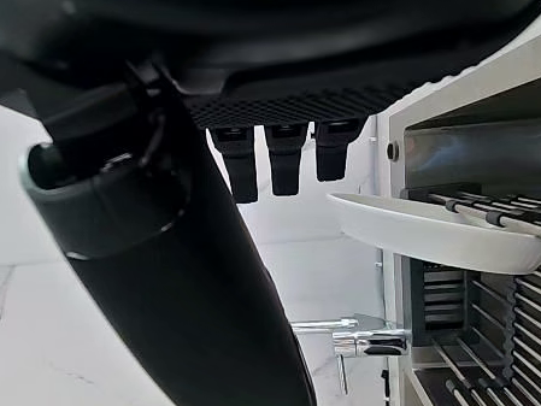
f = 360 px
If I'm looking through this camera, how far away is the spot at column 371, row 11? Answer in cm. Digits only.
4.8
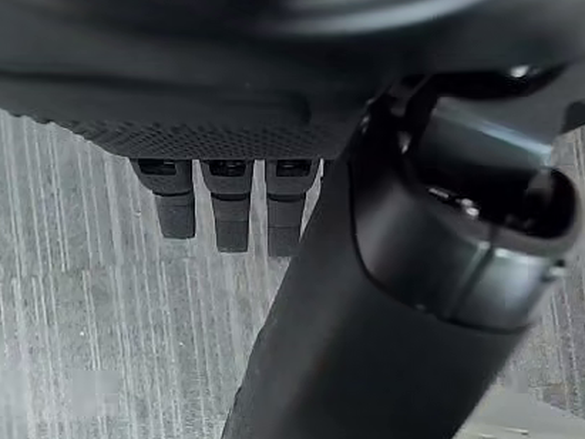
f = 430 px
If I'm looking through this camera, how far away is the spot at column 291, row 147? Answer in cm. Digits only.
8.1
